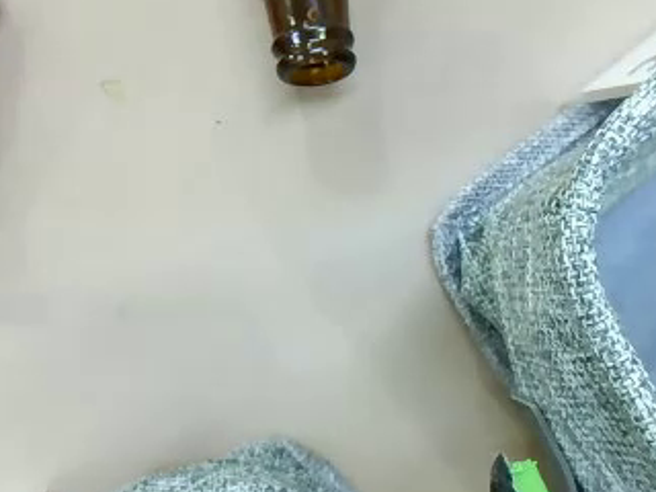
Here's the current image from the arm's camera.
Operator: What distance separates the point at (x=314, y=236) from the camera? Answer in a sentence.
Robot: The distance from the camera to the point at (x=314, y=236) comes out to 10.1 in.
Operator: Tell me the distance from the camera to the point at (x=304, y=66). Answer in a sentence.
Robot: Looking through the camera, the point at (x=304, y=66) is about 9.2 in away.
Operator: what is distance of the point at (x=240, y=195) to the camera
Answer in a sentence.
Robot: The camera is separated from the point at (x=240, y=195) by 10.2 in.
